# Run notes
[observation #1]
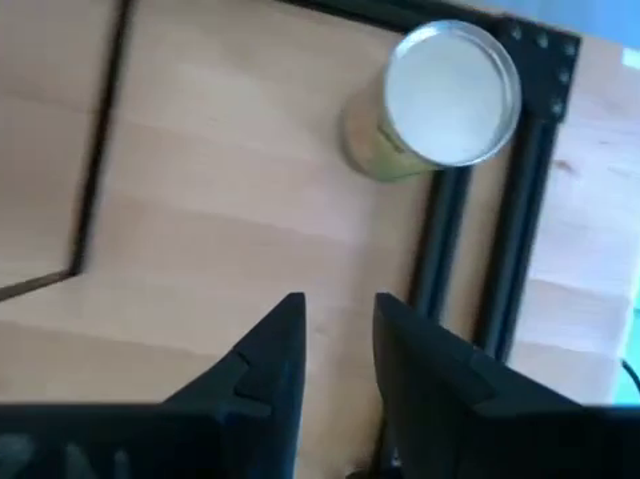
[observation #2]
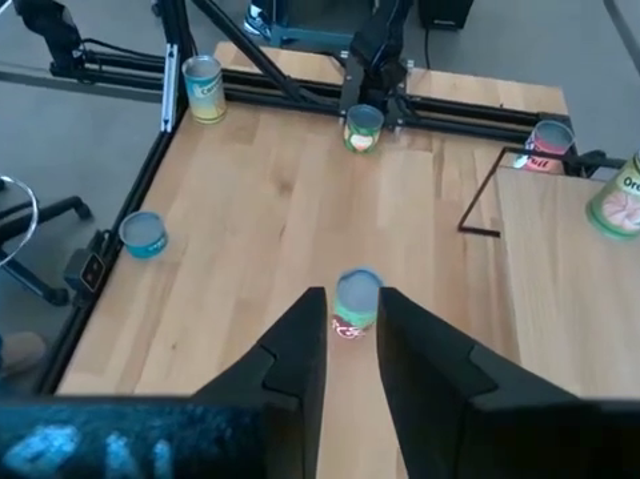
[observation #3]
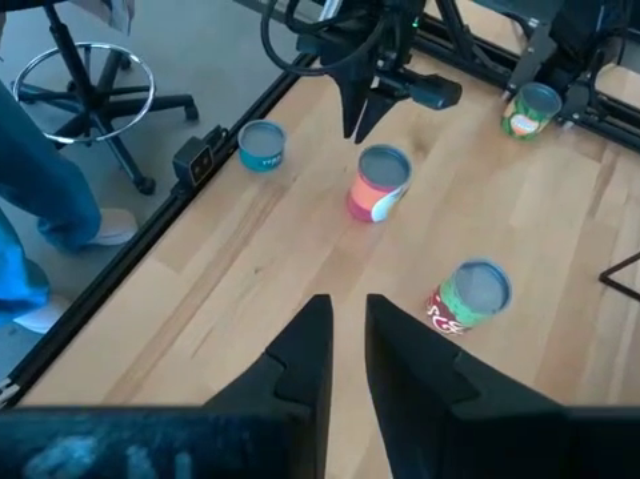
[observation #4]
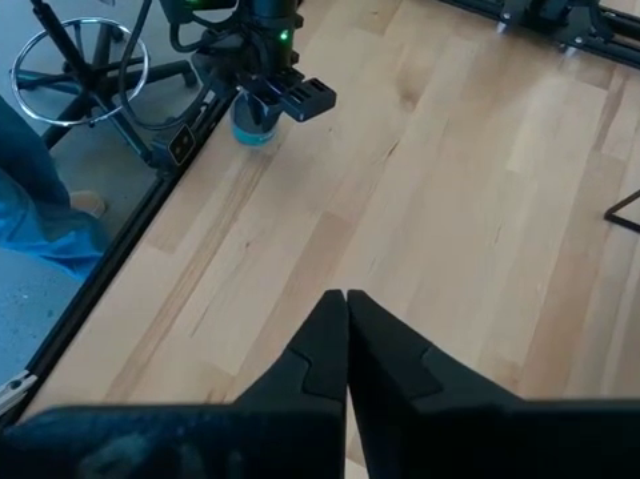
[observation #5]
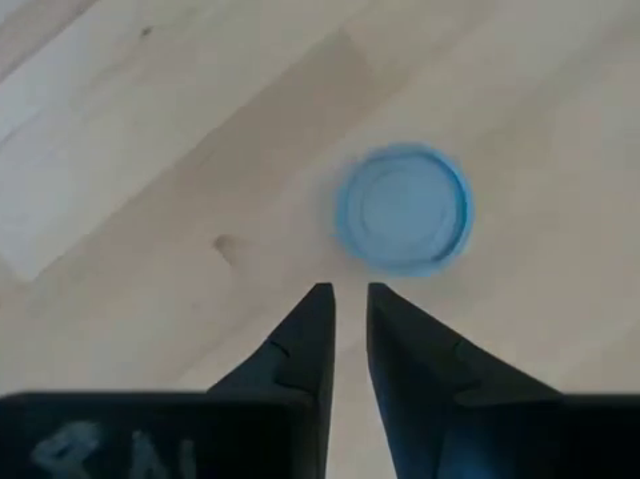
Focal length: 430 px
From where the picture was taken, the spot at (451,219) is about 22.3 cm away.
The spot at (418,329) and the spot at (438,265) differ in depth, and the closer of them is the spot at (418,329).
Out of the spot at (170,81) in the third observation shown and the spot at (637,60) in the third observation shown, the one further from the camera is the spot at (637,60) in the third observation shown.
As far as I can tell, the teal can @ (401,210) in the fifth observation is 22.3 cm from the camera.
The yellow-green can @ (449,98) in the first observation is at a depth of 21.7 cm.
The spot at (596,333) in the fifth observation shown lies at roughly 25.4 cm from the camera.
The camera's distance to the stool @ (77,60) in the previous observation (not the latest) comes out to 136.1 cm.
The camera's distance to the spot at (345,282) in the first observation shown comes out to 30.0 cm.
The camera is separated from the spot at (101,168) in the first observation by 27.0 cm.
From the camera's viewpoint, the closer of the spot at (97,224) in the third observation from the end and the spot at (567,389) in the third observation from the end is the spot at (567,389) in the third observation from the end.
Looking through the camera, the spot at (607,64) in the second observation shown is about 245.7 cm away.
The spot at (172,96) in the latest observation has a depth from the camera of 23.3 cm.
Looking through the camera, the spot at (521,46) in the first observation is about 28.8 cm away.
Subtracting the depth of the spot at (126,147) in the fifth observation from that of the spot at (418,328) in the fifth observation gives -15.0 cm.
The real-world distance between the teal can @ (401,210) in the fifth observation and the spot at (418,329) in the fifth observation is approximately 14.6 cm.
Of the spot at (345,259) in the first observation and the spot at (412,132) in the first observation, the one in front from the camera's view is the spot at (412,132) in the first observation.
